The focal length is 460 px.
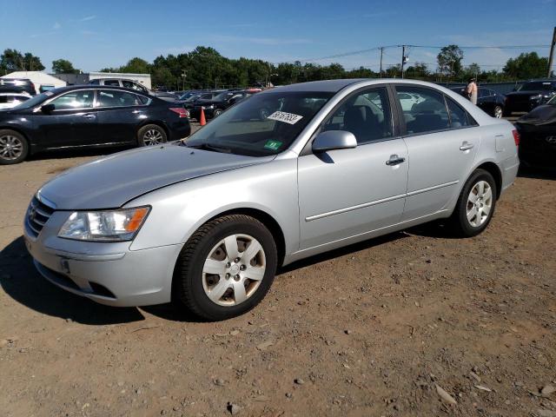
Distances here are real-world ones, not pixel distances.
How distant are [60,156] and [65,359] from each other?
8.35 meters

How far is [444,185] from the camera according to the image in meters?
4.22

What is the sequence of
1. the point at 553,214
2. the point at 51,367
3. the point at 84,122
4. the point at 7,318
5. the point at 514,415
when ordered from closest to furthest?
1. the point at 514,415
2. the point at 51,367
3. the point at 7,318
4. the point at 553,214
5. the point at 84,122

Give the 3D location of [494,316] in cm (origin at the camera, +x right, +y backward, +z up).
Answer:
(148, -316, -74)

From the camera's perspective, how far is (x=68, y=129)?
911 cm

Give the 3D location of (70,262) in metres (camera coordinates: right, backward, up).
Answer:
(-1.24, -2.76, -0.32)

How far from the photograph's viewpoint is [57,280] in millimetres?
2971

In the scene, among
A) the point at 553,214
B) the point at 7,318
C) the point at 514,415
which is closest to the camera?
the point at 514,415

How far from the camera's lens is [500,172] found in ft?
15.6

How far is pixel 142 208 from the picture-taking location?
2723mm

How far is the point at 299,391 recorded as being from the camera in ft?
7.94

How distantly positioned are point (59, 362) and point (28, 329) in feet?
1.69

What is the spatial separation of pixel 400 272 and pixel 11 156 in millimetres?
8148

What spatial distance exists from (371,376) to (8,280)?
2.96 metres

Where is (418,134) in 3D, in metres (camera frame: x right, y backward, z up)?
(1.23, -4.06, 0.65)

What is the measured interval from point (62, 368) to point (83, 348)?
0.66 ft

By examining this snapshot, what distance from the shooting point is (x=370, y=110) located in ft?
12.7

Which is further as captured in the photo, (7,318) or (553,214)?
(553,214)

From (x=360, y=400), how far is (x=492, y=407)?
64 cm

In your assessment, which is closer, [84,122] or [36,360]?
[36,360]

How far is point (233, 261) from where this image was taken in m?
3.03

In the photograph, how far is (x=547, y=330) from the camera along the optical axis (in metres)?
2.98

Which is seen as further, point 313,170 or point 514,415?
point 313,170
